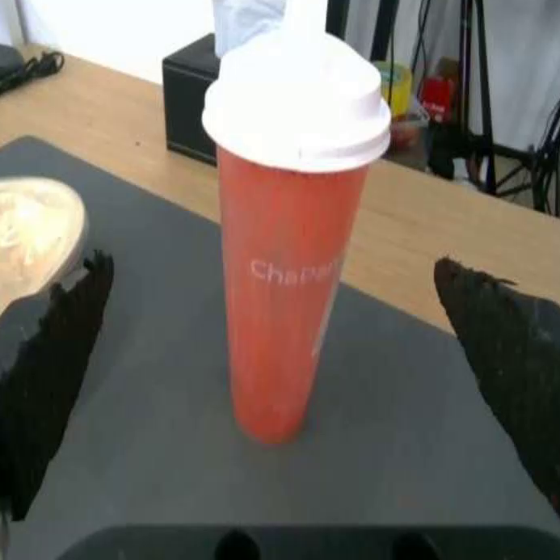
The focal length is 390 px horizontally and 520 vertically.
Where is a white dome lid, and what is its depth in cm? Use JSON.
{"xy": [295, 102], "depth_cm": 16.7}
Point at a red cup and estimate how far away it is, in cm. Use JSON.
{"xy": [287, 219], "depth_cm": 17.5}
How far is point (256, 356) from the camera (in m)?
0.235
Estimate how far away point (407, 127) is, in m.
0.808
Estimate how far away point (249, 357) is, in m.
0.239
